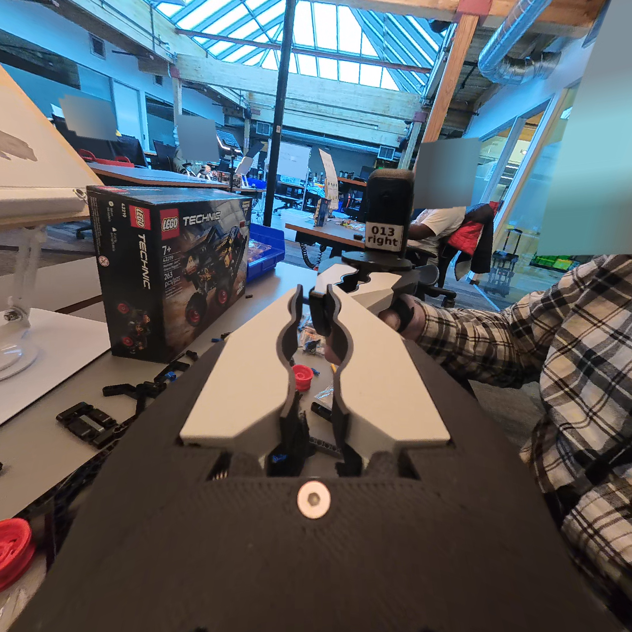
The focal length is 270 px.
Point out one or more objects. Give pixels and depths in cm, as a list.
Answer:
- printed cardboard set box (171, 266): 29.6 cm

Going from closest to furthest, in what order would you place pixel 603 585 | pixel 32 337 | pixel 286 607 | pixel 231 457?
pixel 286 607
pixel 231 457
pixel 603 585
pixel 32 337

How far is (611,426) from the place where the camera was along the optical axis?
22.3 cm

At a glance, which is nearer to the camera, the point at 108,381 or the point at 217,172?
the point at 108,381

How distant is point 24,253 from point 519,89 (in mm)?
6381

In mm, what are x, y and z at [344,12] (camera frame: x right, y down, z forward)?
(538, -5661, 4948)

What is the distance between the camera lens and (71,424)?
0.774 ft

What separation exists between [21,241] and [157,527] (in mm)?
395

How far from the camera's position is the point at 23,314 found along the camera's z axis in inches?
12.83

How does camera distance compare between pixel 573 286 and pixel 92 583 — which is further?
pixel 573 286

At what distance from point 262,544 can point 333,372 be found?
343mm

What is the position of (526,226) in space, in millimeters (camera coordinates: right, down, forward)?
(2568, -1096, 3240)

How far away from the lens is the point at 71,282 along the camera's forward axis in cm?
46.7

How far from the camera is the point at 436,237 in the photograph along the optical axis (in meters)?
1.94

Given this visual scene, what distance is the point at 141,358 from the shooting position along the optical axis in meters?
0.33

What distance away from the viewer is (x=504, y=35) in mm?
2751

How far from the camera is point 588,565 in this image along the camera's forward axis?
0.20 metres

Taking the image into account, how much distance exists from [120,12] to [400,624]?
8.12 meters
